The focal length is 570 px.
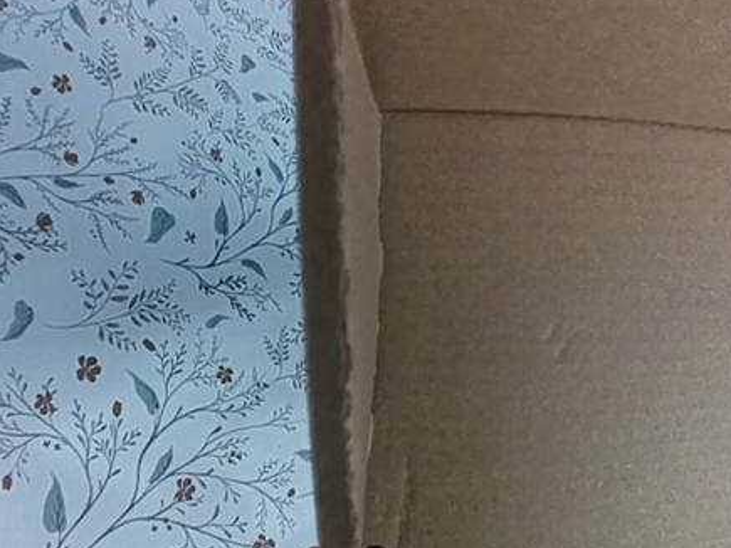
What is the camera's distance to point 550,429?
115 millimetres

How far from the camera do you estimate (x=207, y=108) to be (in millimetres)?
462

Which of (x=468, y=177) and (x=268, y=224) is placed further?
(x=268, y=224)

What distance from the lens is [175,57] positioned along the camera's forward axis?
17.70 inches

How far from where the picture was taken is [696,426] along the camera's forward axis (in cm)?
11.5

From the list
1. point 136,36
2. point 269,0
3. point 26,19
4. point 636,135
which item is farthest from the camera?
point 269,0

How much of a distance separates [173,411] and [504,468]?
27.6 centimetres

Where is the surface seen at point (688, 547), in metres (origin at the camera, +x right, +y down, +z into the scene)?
(0.080, 0.067, 0.116)

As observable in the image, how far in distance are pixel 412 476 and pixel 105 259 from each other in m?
0.288

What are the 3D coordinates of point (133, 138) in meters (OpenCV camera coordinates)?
(-0.169, -0.099, 0.387)

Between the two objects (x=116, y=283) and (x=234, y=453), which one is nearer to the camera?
(x=116, y=283)

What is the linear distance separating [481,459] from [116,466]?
0.257m

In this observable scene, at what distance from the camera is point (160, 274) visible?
370 millimetres

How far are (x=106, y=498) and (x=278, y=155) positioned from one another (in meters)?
0.340

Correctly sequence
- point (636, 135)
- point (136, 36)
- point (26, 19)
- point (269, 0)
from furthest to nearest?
point (269, 0) → point (136, 36) → point (26, 19) → point (636, 135)

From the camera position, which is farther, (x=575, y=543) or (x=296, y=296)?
(x=296, y=296)

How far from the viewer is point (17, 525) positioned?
9.30 inches

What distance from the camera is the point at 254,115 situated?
0.511m

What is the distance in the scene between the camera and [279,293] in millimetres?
460

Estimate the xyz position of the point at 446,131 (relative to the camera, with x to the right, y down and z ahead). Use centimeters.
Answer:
(1.6, -2.8, 11.2)

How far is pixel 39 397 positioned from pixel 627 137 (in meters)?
0.300

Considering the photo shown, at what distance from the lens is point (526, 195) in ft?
0.370

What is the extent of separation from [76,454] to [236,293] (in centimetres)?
17.7
